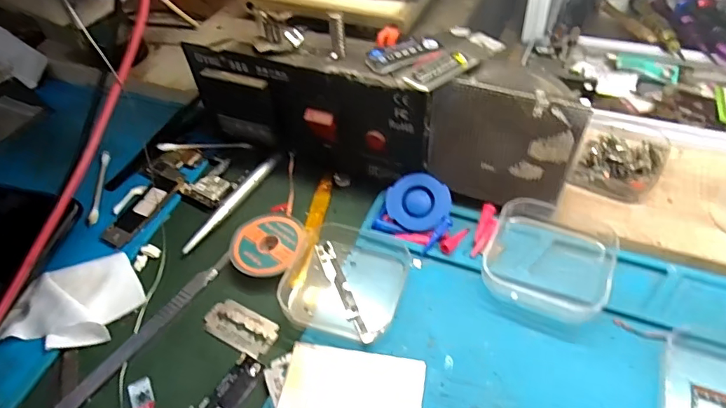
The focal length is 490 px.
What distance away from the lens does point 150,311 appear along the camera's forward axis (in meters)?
0.28

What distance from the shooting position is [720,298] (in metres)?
0.25

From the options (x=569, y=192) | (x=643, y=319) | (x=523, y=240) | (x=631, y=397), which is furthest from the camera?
(x=569, y=192)

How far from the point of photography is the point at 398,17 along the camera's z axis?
0.893 ft

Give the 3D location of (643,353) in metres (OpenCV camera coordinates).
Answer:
(0.136, 0.072, 0.236)

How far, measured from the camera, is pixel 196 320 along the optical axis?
272mm

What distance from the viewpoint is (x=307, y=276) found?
0.28 metres

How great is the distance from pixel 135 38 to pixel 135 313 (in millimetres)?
149

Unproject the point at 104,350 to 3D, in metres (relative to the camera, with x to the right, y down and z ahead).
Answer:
(-0.138, 0.078, 0.261)

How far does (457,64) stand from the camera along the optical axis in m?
0.26

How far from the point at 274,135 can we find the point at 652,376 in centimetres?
24.9

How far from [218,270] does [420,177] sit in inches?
5.29

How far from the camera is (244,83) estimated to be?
0.977 ft

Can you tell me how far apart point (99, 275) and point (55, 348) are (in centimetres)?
4.6

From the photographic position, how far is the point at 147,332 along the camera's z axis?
10.61 inches

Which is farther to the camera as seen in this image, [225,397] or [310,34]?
[310,34]

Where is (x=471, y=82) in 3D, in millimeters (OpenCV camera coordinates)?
(56, -63, 253)

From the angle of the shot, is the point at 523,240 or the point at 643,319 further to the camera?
the point at 523,240

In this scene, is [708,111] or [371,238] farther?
[708,111]

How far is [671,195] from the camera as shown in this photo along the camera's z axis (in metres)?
0.31

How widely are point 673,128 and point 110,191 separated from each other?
0.40 m

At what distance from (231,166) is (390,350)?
179 millimetres

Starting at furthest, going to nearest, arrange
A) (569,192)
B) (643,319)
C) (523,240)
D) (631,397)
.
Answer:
(569,192) > (523,240) > (643,319) > (631,397)
